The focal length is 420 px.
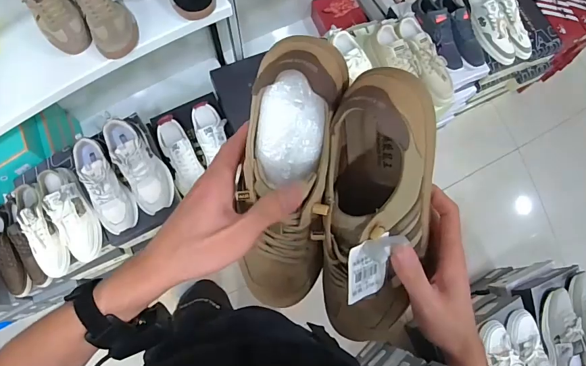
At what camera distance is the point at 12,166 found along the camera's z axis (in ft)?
3.23

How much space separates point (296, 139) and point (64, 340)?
0.26 metres

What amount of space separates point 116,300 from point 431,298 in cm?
25.9

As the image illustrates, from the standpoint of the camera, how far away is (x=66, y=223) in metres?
0.92

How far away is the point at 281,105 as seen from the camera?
0.31m

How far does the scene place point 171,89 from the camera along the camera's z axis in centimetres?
156.2

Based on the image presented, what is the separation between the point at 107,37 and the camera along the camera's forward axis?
769mm

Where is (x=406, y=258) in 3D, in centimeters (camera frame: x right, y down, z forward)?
(9.1, 5.7, 31.9)

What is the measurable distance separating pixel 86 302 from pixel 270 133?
0.20 meters

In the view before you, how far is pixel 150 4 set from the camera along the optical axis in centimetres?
86.0

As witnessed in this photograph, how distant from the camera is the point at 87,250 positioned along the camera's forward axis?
0.95m

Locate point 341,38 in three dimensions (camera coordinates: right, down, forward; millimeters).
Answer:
(146, -395, 1096)

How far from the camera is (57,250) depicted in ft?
3.06

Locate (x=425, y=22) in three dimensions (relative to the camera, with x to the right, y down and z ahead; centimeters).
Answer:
(42.5, -48.7, 116.8)

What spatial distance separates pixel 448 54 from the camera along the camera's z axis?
117.9 centimetres
